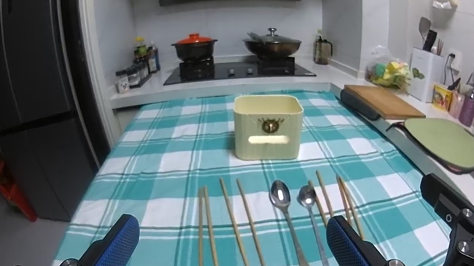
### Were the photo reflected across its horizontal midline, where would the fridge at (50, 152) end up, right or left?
Left.

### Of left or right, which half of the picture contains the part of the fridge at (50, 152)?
Left.

